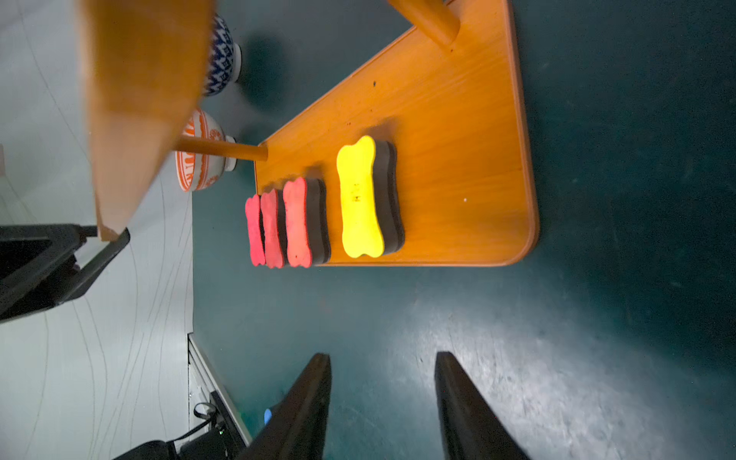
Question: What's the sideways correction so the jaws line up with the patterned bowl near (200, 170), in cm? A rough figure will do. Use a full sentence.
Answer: With respect to the gripper tips, the lateral displacement of the patterned bowl near (200, 170) is 23 centimeters to the left.

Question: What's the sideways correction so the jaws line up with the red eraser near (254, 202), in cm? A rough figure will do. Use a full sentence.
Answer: With respect to the gripper tips, the lateral displacement of the red eraser near (254, 202) is 13 centimeters to the left.

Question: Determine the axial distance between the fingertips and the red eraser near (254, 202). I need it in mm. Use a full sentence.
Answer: Ignoring sideways offset, the red eraser near (254, 202) is ahead of the fingertips along the approach axis by 190 millimeters.

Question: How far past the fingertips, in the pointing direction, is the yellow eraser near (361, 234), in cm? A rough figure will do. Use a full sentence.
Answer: The gripper's remaining advance to be level with the yellow eraser near (361, 234) is 8 centimeters.

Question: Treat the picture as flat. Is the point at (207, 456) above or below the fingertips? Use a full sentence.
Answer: The point at (207, 456) appears below the fingertips in the picture.

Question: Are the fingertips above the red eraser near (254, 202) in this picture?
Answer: No.

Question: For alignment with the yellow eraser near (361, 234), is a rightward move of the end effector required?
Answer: No

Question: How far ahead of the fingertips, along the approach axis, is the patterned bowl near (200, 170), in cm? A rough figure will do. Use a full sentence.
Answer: Only counting the approach direction, the patterned bowl near (200, 170) is forward of the fingertip plane by 27 centimeters.

